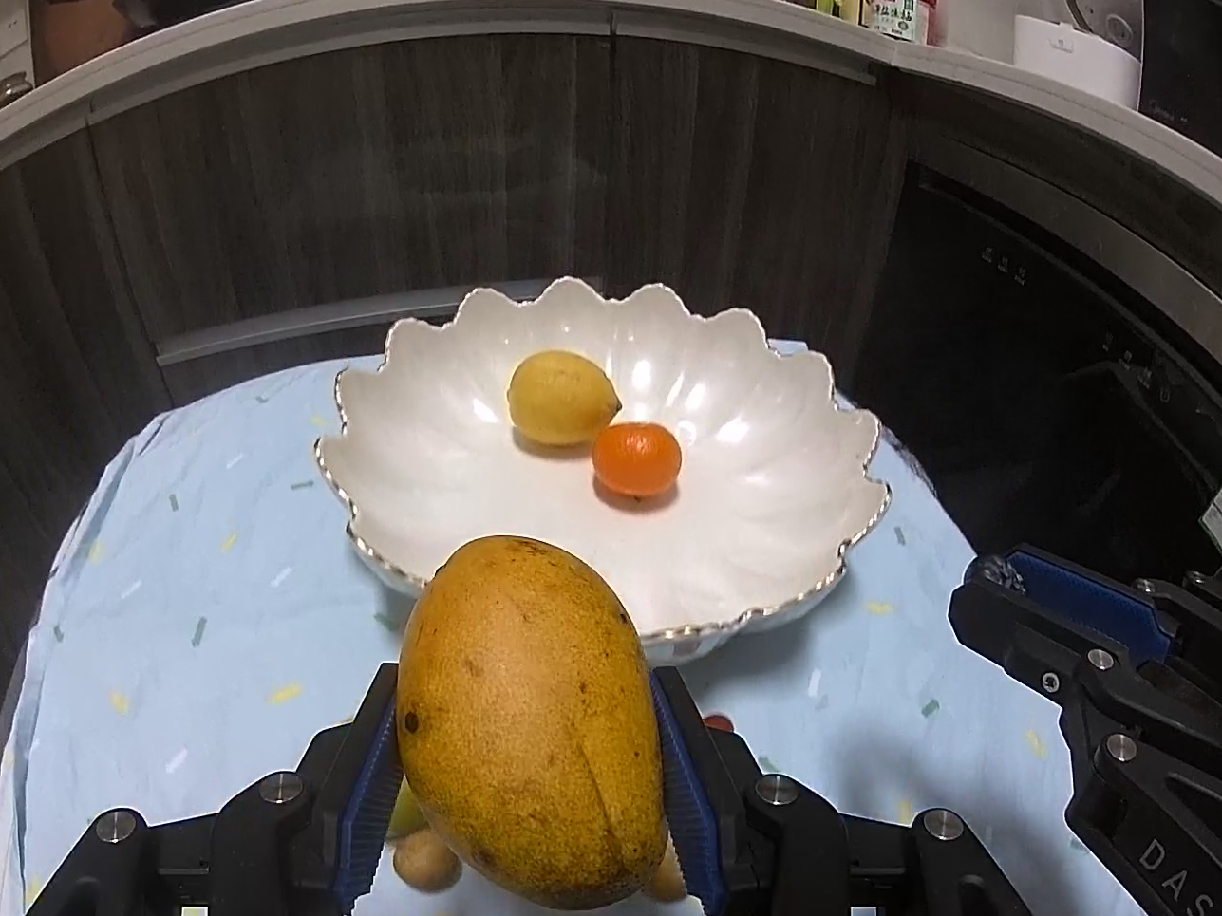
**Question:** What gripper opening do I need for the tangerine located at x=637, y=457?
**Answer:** 46mm, roughly.

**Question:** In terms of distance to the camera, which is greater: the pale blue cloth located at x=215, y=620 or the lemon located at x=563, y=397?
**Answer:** The lemon, by depth.

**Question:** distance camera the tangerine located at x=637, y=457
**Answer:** Around 289mm.

